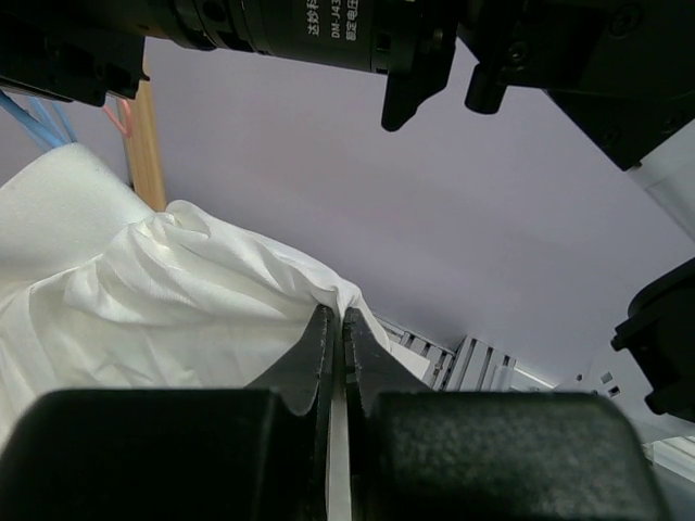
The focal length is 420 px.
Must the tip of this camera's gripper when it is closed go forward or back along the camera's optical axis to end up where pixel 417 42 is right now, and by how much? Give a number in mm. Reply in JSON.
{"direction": "back", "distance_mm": 41}

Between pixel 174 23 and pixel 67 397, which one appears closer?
pixel 67 397

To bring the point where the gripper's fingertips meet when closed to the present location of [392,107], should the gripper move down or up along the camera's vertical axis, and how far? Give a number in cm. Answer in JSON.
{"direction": "up", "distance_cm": 6.8}

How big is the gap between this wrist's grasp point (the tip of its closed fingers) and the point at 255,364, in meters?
0.04

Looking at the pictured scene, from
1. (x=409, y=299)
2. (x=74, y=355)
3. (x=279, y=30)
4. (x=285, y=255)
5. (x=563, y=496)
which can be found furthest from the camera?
(x=409, y=299)

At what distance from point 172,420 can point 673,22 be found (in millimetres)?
120

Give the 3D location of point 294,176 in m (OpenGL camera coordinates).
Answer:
(-0.089, 0.145, -0.696)

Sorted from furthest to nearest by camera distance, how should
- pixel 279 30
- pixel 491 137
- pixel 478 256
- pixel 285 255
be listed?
pixel 478 256 > pixel 491 137 > pixel 285 255 > pixel 279 30

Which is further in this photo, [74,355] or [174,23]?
[74,355]

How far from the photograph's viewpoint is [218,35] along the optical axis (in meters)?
0.12

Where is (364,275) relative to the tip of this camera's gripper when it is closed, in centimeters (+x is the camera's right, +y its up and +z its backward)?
(2.9, 0.1, -59.7)

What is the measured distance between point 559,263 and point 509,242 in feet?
0.24

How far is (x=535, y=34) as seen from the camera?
0.10 metres

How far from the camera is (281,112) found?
25.17 inches

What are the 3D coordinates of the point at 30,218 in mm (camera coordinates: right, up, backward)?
(-124, 18, -164)

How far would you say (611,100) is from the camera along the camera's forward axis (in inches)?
4.51

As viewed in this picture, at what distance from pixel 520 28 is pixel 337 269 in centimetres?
68.0

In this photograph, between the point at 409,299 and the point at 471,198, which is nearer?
the point at 471,198

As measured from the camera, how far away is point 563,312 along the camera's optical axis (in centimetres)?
62.2

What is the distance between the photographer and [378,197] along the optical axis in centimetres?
64.8

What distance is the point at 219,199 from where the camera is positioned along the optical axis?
80.0 centimetres

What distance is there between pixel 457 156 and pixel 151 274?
48.0cm

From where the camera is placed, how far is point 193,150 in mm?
760

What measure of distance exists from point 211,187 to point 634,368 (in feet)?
2.34

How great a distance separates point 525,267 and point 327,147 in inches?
13.40

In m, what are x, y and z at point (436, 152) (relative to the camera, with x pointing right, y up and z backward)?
(0.117, 0.151, -0.571)

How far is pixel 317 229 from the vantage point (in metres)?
0.74
